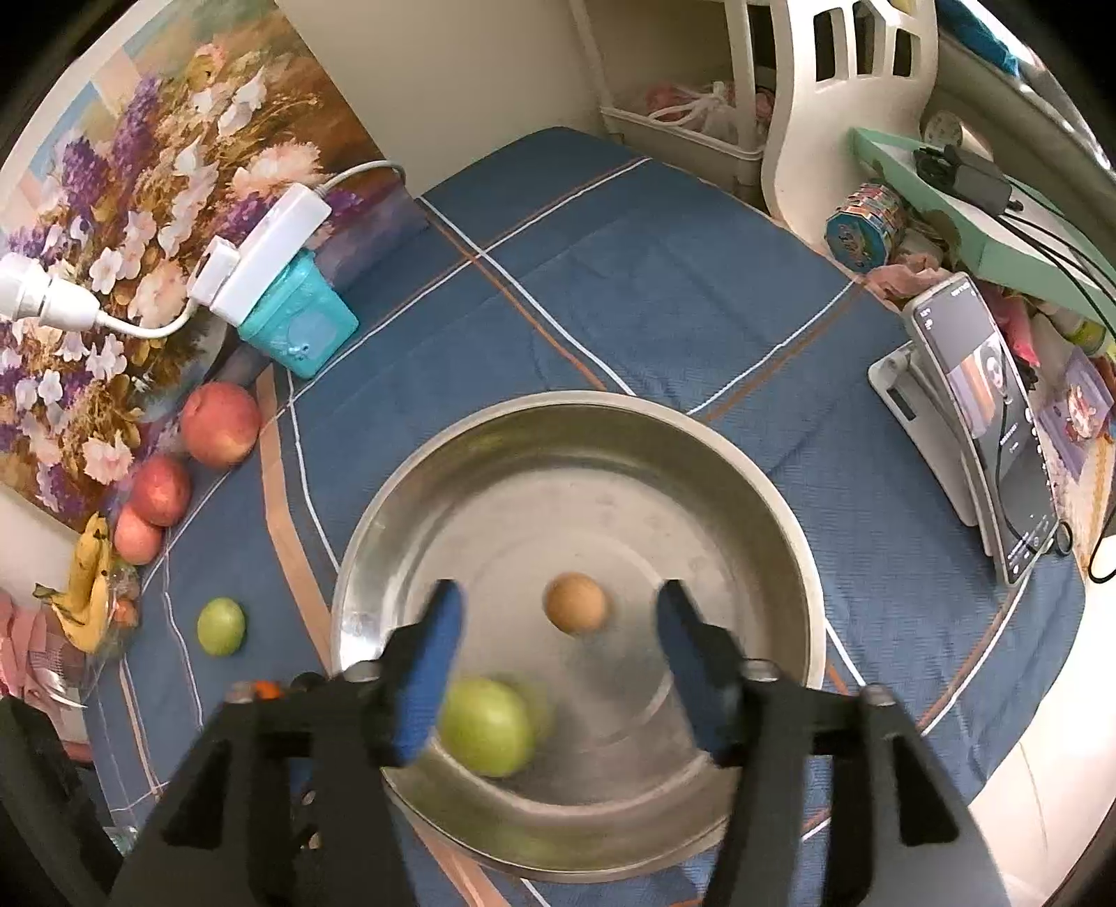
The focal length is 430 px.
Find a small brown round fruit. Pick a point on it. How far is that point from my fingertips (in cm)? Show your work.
Where the fingertips would meet: at (559, 597), depth ≈ 12.9 cm
Small brown round fruit: at (575, 603), depth ≈ 17.8 cm
Forward = object depth − fingertip depth = 17.8 − 12.9 = 4.9 cm
Right of the fingertips ≈ 0.7 cm
Down from the fingertips ≈ 1.7 cm
Total distance = √(forward² + right² + down²) = √(4.9² + 0.7² + 1.7²) = 5.2 cm
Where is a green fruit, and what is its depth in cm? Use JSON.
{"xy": [487, 726], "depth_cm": 15.6}
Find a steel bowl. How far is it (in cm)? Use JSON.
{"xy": [697, 446], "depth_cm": 18.0}
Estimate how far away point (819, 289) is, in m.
0.222
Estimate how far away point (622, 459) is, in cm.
20.9
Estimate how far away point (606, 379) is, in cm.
23.7
